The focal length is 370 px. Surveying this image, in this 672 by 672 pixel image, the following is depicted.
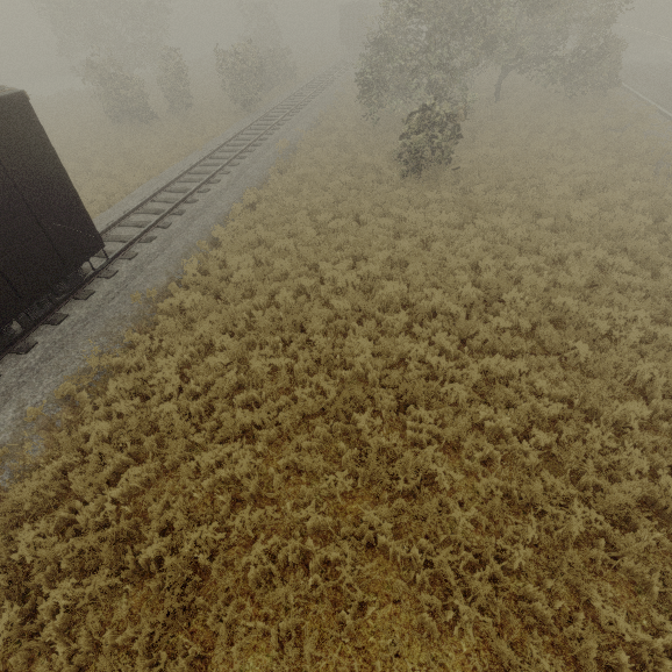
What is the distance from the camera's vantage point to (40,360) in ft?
28.3

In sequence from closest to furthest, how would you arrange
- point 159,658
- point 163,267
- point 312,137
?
point 159,658
point 163,267
point 312,137

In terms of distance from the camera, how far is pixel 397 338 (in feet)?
28.8

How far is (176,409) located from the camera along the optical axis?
7622 mm

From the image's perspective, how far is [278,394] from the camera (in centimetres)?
831

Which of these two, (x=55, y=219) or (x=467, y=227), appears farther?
(x=467, y=227)

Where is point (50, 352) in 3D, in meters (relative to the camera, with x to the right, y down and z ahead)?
(-6.81, 0.39, 8.83)

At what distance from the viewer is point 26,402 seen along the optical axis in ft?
25.7

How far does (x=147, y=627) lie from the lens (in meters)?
5.30

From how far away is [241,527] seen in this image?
19.9ft

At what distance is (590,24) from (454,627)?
28.8 metres

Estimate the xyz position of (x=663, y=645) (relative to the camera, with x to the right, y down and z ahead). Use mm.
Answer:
(4155, 3925, 4924)

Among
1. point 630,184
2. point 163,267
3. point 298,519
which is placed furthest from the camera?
point 630,184

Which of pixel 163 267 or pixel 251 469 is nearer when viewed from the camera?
pixel 251 469

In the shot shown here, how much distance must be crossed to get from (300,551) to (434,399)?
354cm

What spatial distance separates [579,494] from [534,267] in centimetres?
701

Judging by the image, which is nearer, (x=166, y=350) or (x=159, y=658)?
(x=159, y=658)

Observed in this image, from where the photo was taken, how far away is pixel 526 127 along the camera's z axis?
20016mm

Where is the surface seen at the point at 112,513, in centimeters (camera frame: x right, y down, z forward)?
(-394, 311, 663)

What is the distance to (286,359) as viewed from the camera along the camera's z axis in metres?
8.51

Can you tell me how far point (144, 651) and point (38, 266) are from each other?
25.5 ft

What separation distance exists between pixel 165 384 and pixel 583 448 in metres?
8.20
